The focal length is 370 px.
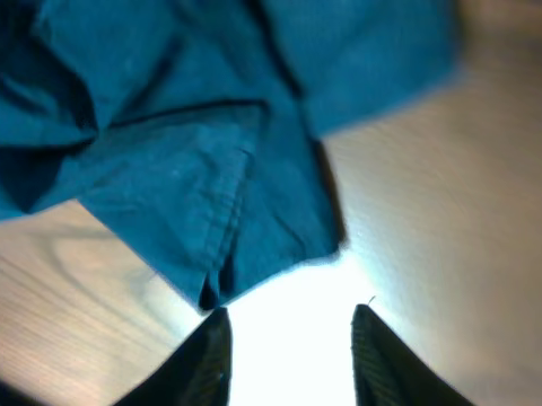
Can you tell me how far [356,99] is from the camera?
22.1 cm

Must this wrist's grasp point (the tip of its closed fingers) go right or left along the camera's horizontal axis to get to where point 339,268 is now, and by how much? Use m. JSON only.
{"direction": "right", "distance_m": 0.041}

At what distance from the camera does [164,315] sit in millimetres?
299

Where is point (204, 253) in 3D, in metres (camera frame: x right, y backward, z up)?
(-0.048, -0.270, -0.037)

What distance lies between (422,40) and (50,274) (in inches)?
13.78

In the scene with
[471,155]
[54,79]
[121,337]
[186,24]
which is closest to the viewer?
[471,155]

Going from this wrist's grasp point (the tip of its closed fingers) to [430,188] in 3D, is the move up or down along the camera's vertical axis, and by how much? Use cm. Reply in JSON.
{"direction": "up", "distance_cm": 4.3}

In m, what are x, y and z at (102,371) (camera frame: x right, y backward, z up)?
(-0.150, -0.333, -0.151)

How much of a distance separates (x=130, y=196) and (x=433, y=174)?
0.212 metres

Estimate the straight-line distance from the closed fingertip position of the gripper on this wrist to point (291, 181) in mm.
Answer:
154

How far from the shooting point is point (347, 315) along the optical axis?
0.247 meters

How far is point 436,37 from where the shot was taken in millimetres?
201

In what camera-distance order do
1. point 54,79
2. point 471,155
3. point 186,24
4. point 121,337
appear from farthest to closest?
point 121,337, point 54,79, point 186,24, point 471,155

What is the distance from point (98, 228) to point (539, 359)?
0.326 meters

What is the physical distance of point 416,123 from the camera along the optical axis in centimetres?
21.3

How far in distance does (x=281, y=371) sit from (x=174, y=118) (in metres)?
0.198

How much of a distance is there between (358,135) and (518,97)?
9.0cm

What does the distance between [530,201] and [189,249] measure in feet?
0.731

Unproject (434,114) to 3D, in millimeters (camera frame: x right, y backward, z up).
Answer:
(96, -209, 52)

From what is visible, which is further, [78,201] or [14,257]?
[14,257]

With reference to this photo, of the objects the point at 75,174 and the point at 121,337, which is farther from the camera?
the point at 121,337

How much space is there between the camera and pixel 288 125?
0.771 feet

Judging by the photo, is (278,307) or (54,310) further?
(54,310)

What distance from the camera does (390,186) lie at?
224mm

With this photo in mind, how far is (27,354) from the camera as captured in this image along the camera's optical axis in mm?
363

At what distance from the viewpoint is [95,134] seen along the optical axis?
272 millimetres

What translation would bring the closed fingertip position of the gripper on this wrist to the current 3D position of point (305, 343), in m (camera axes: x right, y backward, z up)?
(0.020, -0.166, -0.066)
